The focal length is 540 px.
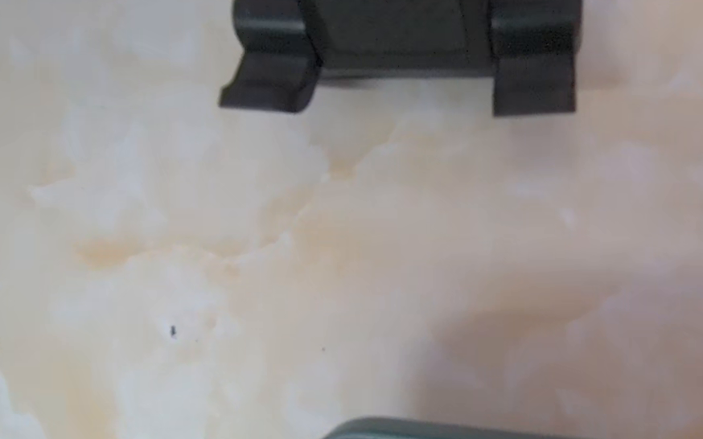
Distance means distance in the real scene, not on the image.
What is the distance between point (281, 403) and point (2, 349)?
0.076m

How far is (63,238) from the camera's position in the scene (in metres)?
0.160

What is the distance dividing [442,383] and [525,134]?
0.055 meters

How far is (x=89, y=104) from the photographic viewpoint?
162 millimetres

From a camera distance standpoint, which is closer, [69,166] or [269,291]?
[269,291]

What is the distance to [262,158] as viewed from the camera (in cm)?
14.2

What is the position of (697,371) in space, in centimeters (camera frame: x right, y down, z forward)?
(7.1, 2.9, 9.6)

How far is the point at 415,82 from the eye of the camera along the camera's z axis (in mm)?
129

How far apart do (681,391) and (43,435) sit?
154 millimetres

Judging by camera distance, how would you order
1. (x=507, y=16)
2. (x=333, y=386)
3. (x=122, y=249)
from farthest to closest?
(x=122, y=249) → (x=333, y=386) → (x=507, y=16)

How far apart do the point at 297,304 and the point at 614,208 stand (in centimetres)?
7.6

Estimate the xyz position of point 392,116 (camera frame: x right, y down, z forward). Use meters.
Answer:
(0.011, -0.022, 0.130)

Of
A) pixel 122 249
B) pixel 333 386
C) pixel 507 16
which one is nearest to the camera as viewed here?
pixel 507 16

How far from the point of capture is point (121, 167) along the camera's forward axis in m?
0.156

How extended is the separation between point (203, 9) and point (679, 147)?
118 millimetres

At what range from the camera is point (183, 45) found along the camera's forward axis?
0.154m

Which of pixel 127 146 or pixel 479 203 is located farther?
pixel 127 146

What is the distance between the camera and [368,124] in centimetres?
13.2

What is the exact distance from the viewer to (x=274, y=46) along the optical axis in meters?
0.121

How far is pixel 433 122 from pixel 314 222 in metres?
0.036

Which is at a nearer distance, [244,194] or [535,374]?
[535,374]

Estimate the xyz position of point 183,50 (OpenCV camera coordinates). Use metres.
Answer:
(-0.038, -0.038, 0.154)

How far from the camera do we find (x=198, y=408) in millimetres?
140
